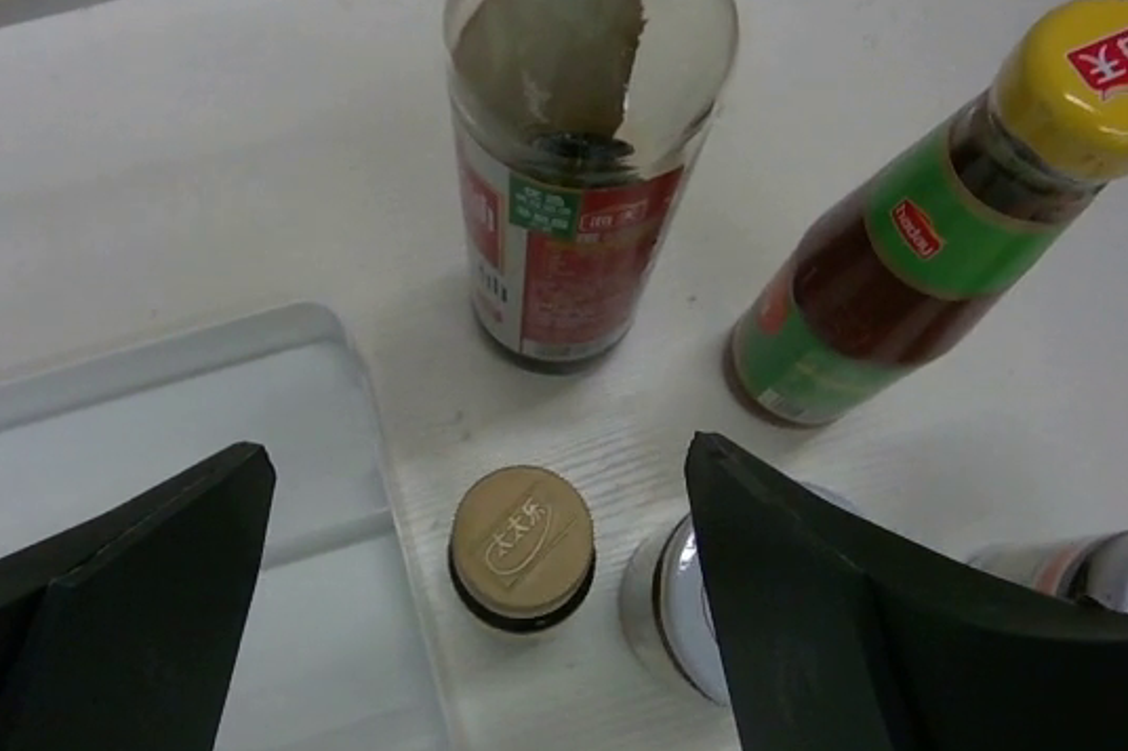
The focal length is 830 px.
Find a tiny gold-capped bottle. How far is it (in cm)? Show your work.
Position in the image: (525, 550)
Endpoints: (449, 549), (594, 549)
Apparent span = 594 - 449 = 145 px
Physical span: about 2.9 cm
Distance from the camera = focal length * physical span / apparent span = 830 * 2.9 / 145 = 16.6 cm
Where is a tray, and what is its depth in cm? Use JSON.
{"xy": [144, 417], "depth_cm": 31.9}
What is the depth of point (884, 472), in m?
0.31
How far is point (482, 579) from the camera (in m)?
0.16
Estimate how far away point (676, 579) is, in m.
0.22
